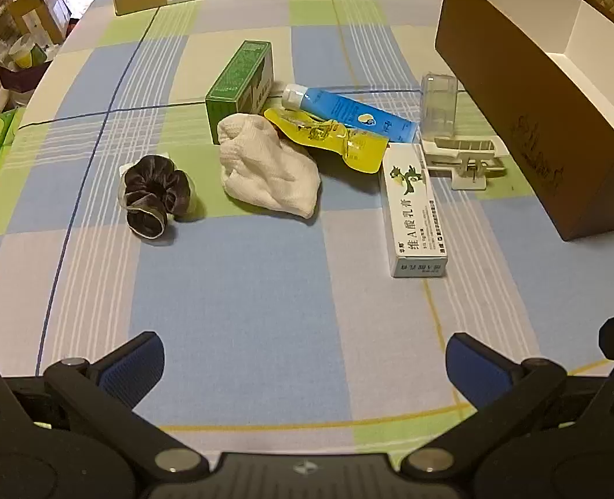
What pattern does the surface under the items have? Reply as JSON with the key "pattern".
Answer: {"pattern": "checked"}
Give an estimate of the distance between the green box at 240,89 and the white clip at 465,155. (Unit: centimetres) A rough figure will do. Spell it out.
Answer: twenty-one centimetres
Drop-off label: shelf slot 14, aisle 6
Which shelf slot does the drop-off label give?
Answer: The label gives shelf slot 14.
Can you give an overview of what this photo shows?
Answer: Small household items, including a dark scrunchie, a whitish cloth, a tube, a yellow packet and some small boxes, lie on a checked cloth. A larger brown box stands at the right, and the black jaws of a gripper reach in from the bottom edge.
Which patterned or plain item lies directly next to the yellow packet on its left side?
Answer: A plain whitish cloth lies next to the yellow packet on its left.
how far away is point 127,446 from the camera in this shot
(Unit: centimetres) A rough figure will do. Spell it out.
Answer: six centimetres
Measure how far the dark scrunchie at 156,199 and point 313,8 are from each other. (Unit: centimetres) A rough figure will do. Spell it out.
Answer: forty-four centimetres
